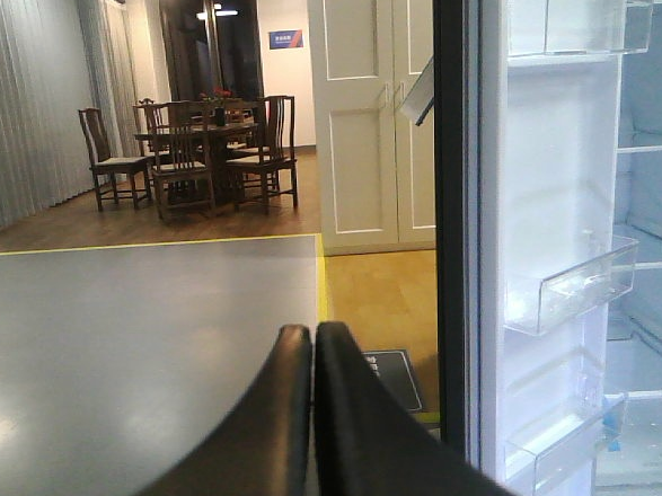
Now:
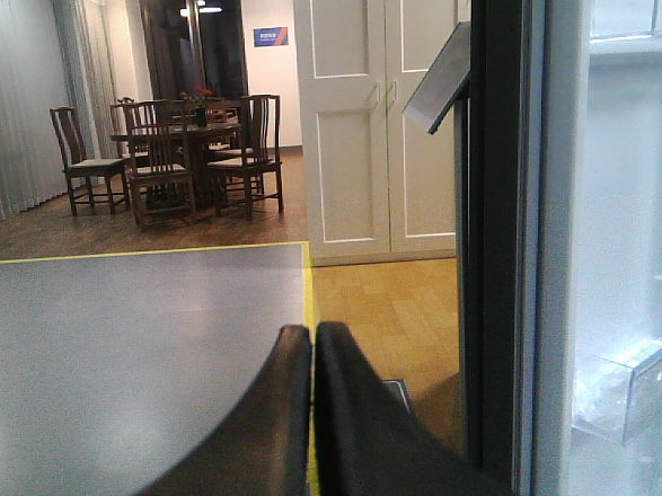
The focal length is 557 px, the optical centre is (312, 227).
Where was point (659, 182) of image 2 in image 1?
[581, 159]
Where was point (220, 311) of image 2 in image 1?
[240, 294]
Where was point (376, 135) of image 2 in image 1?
[384, 133]
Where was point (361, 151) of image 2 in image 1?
[371, 148]
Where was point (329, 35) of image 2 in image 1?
[341, 40]
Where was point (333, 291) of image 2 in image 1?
[344, 277]
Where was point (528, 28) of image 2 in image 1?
[469, 51]
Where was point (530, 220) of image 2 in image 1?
[474, 182]
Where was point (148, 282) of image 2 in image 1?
[173, 269]
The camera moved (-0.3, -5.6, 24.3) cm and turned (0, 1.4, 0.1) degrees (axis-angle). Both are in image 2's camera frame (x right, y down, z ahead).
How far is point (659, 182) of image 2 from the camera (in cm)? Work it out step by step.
Match in image 1: (581, 159)
Lens distortion: small
Corrected for the turn = (581, 159) rotated by (0, -1.4, -0.1) degrees = (564, 159)
Disparity in x = 564 - 659 = -95 px
Pixels from centre = 564 - 312 = 252 px
Depth = (focal length × move right - pixels from centre × move ahead) / disparity = (557 × (-0.3) - 252 × 24.3) / (-95) = (-167.1 - 6123.6) / (-95) = -6290.7 / (-95) = 66.2 cm
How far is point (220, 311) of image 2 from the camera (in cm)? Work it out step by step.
Match in image 1: (240, 294)
Lens distortion: small
Corrected for the turn = (240, 294) rotated by (0, -1.4, -0.1) degrees = (226, 294)
Disparity in y = 294 - 311 = -17 px
Pixels from centre = 294 - 227 = 67 px
Depth = (focal length × move down - pixels from centre × move ahead) / disparity = (557 × (-5.6) - 67 × 24.3) / (-17) = (-3119.2 - 1628.1) / (-17) = -4747.3 / (-17) = 279.3 cm
